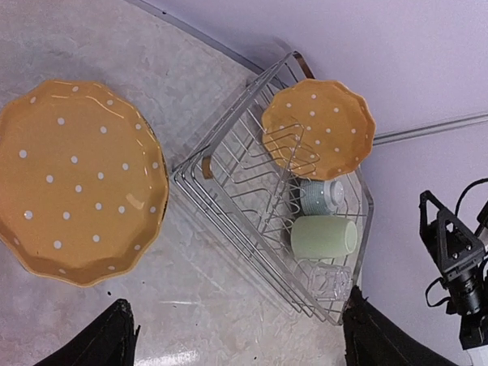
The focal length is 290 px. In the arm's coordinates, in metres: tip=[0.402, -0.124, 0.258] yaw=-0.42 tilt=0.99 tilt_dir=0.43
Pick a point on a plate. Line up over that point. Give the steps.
Plate: at (75, 181)
Spot straight below the gripper: (84, 264)
Error right in the picture ≈ -0.011 m
Error up in the picture ≈ 0.076 m
Picture right, in the arm's axes = (cos(yaw), sin(yaw)) = (cos(-0.42), sin(-0.42)) = (0.913, -0.408)
Picture up, in the arm's axes = (-sin(yaw), cos(yaw)) = (0.408, 0.913)
Move = error right × picture right + error up × picture up = -0.011 × (0.913, -0.408) + 0.076 × (0.408, 0.913) = (0.021, 0.074) m
Target = tip + move = (0.402, -0.124) + (0.021, 0.074) = (0.423, -0.050) m
Distance to move = √(0.021² + 0.074²) = 0.077 m
Lined up already (within 0.02 m)? 0.077 ≥ 0.02, so no
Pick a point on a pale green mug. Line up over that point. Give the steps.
Pale green mug: at (318, 236)
Spot straight below the gripper: (84, 264)
Error right in the picture ≈ 0.363 m
Error up in the picture ≈ 0.022 m
Picture right, in the arm's axes = (cos(yaw), sin(yaw)) = (cos(-0.42), sin(-0.42)) = (0.913, -0.408)
Picture up, in the arm's axes = (-sin(yaw), cos(yaw)) = (0.408, 0.913)
Move = error right × picture right + error up × picture up = 0.363 × (0.913, -0.408) + 0.022 × (0.408, 0.913) = (0.340, -0.128) m
Target = tip + move = (0.402, -0.124) + (0.340, -0.128) = (0.742, -0.252) m
Distance to move = √(0.340² + (-0.128)²) = 0.363 m
Lined up already (within 0.02 m)? 0.363 ≥ 0.02, so no
